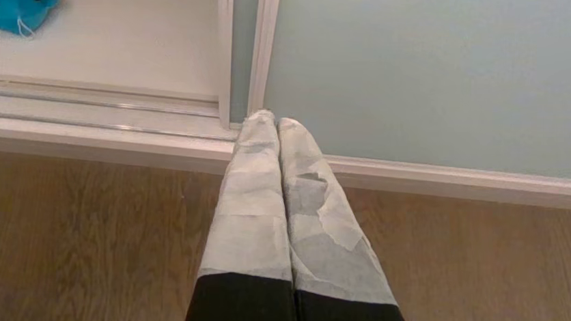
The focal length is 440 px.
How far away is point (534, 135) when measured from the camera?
64.1 centimetres

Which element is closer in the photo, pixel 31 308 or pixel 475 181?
pixel 31 308

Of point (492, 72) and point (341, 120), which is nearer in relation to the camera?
point (492, 72)

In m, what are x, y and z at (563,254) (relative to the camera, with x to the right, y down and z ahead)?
(0.487, 0.166, 0.837)

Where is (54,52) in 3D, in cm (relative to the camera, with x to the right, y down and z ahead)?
(-40.7, -19.1, 73.0)

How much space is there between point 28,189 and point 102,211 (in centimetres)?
13.7

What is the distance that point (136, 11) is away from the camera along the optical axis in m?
0.788

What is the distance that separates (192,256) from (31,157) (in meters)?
0.337

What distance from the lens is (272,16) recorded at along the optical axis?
0.425 meters

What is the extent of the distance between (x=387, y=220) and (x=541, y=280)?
27.8 cm

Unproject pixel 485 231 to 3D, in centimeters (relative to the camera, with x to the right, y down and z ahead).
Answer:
(35.3, 12.7, 82.9)

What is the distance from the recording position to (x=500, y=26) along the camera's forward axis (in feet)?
1.469

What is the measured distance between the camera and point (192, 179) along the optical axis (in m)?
0.761

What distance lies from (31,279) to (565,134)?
809 millimetres

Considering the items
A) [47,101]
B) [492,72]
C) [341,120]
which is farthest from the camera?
[47,101]

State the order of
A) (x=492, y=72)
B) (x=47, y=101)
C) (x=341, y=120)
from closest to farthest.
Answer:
(x=492, y=72) < (x=341, y=120) < (x=47, y=101)

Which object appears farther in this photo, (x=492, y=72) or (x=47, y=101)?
(x=47, y=101)

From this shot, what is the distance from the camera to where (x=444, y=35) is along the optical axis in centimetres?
45.8

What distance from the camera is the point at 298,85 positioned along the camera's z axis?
54.1 centimetres

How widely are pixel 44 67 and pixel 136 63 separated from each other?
160 mm

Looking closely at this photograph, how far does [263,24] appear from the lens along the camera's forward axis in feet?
1.427

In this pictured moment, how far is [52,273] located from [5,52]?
0.394 metres

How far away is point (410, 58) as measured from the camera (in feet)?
1.607
